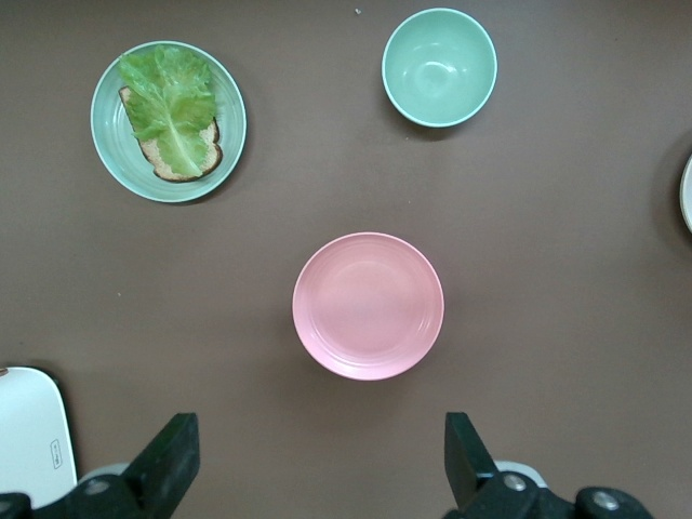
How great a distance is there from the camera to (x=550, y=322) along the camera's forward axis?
0.568m

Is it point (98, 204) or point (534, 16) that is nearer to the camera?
point (534, 16)

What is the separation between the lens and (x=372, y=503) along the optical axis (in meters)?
0.600

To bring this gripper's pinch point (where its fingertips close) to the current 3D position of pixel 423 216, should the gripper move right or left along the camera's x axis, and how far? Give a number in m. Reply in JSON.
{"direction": "right", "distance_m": 0.109}

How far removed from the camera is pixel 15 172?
561mm

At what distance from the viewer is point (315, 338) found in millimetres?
563

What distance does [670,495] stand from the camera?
1.927ft

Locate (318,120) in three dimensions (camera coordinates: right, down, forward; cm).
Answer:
(-4.0, -18.8, 54.7)

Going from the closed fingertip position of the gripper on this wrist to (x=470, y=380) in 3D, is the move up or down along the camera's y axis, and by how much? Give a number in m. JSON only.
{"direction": "down", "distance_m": 0.098}

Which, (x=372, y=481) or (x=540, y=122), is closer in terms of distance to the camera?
(x=540, y=122)

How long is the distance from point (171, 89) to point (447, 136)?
0.353 m

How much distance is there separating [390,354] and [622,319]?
1.046ft

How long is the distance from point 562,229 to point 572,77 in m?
0.196

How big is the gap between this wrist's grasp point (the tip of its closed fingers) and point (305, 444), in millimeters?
474

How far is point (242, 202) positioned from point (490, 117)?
13.54 inches

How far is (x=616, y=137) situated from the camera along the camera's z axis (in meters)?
0.541

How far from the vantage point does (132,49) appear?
0.519m

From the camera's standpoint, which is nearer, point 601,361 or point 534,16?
point 534,16

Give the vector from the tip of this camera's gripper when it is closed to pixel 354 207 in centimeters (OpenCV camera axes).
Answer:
(1.7, -13.8, 39.4)

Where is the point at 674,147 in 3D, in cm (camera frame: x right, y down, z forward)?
(42.3, -15.2, 54.1)

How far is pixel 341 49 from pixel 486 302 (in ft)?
1.260

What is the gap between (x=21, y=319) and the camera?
58.3 cm

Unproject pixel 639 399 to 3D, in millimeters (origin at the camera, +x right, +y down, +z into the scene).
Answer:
(402, 188, 576)

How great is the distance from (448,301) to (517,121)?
25.2 centimetres

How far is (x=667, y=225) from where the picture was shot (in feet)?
1.809
